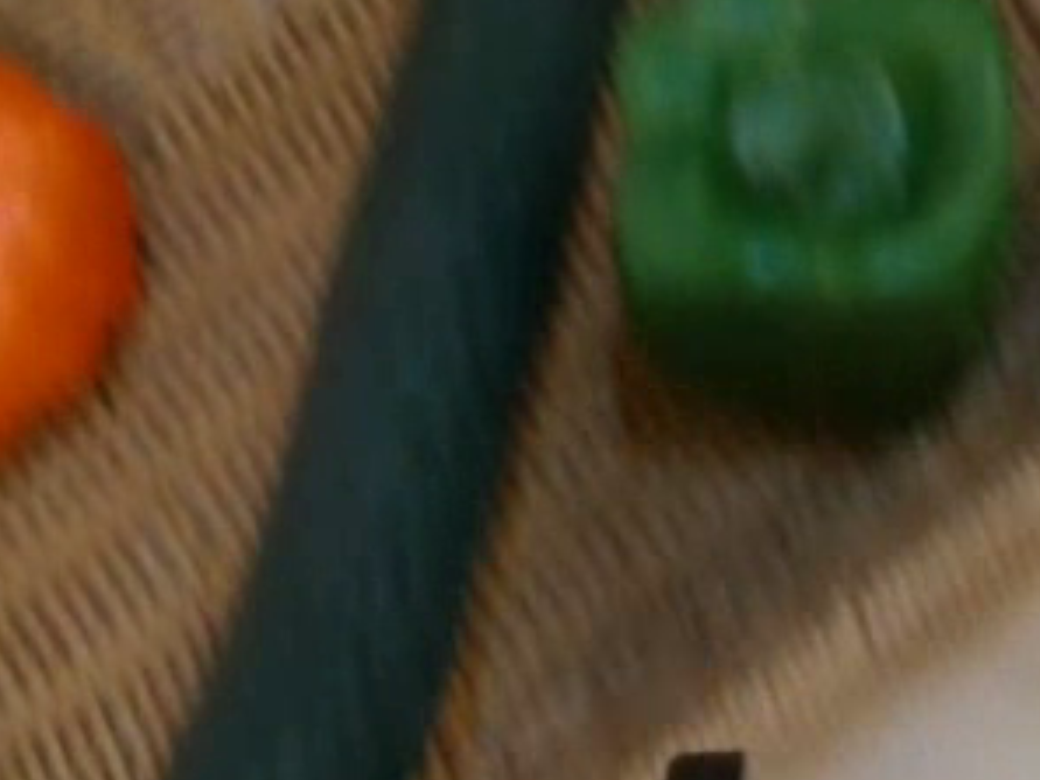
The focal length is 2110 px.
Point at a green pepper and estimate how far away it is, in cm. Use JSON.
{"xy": [821, 166], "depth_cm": 33.0}
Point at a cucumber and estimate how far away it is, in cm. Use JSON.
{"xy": [292, 774], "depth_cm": 31.5}
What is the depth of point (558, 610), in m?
0.392
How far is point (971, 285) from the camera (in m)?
0.334
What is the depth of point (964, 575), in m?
0.311
